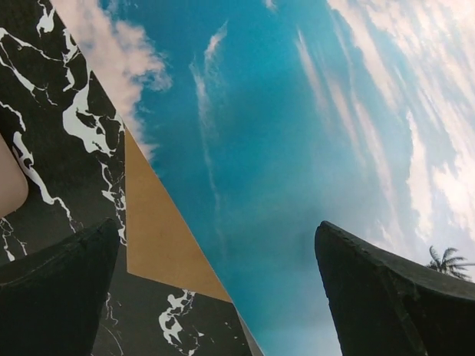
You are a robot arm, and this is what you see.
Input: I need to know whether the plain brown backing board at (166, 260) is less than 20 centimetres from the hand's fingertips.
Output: Yes
